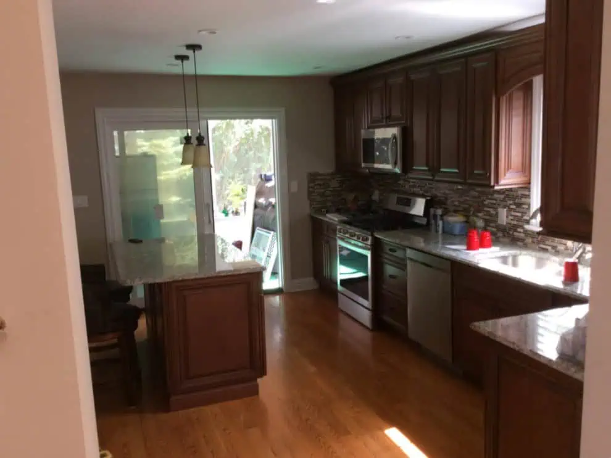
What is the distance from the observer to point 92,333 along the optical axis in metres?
3.22

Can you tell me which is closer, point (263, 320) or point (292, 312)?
point (263, 320)

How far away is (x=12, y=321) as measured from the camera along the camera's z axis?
986 millimetres

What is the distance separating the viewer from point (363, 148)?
5.16 metres

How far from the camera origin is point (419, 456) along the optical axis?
2779mm

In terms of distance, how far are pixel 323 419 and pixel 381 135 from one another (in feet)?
8.46

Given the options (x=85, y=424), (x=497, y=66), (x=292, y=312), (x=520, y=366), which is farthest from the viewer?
(x=292, y=312)

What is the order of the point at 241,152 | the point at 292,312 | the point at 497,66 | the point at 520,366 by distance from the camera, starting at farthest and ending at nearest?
1. the point at 241,152
2. the point at 292,312
3. the point at 497,66
4. the point at 520,366

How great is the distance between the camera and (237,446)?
295cm

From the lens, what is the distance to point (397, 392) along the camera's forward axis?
3506mm

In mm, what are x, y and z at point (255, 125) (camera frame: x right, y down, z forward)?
(-634, -1302, 6738)

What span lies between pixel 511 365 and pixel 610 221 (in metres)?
1.23

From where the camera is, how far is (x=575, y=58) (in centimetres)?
166

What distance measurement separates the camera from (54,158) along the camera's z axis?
96 centimetres

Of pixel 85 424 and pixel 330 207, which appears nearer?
pixel 85 424

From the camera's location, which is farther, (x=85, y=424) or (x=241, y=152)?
(x=241, y=152)

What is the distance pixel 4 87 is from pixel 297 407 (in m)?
2.84

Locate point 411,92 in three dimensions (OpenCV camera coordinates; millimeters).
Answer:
(863, -1109, 4359)

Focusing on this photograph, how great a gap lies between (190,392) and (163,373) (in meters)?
0.26

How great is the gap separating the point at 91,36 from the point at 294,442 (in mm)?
2686

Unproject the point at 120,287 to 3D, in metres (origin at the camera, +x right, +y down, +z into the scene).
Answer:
(-1.43, 0.45, 4.14)

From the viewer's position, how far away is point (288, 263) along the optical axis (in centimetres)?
589

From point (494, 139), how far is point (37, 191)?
3104mm
